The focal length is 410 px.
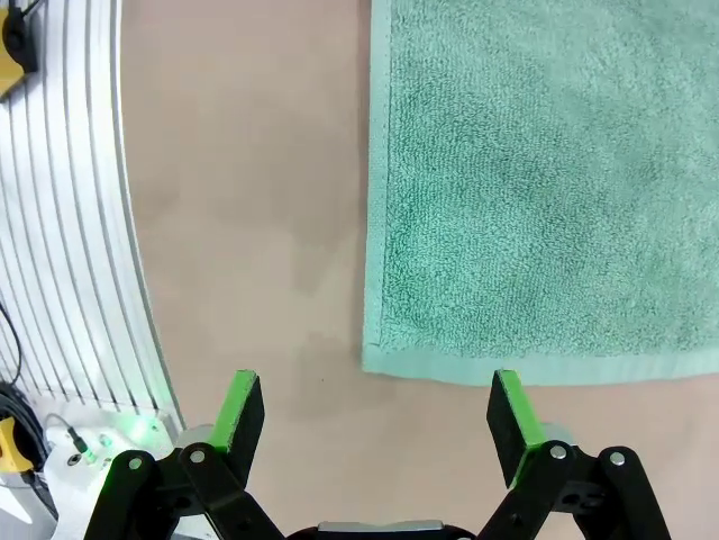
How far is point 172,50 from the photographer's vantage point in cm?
13.7

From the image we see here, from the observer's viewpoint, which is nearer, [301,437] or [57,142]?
[301,437]

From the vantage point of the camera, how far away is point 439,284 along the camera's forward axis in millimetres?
169

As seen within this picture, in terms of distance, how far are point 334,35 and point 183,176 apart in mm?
84

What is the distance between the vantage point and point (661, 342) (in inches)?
6.81

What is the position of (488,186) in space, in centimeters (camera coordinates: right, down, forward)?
(5.0, -3.7, 15.2)

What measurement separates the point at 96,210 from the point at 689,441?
0.513 meters

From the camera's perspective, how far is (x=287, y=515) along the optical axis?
0.775 feet

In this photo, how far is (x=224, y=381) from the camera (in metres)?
0.195

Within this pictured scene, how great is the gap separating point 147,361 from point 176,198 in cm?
27.1

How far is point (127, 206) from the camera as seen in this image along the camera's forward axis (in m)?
0.308

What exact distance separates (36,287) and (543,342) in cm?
47.5

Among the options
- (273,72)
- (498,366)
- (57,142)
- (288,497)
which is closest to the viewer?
(273,72)

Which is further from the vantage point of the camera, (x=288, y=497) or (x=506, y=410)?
(x=288, y=497)

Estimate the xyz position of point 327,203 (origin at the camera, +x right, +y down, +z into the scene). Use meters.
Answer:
(-0.013, -0.030, 0.159)

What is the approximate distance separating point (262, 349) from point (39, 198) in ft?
1.054

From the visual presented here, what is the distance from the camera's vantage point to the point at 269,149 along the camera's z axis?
152mm

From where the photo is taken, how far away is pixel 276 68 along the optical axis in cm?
14.0

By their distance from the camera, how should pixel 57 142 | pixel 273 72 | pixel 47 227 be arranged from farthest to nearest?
pixel 47 227, pixel 57 142, pixel 273 72

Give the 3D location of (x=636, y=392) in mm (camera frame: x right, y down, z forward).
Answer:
(155, 63, 186)

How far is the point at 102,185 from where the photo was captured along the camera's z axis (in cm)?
30.1

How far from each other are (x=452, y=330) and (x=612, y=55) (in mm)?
140
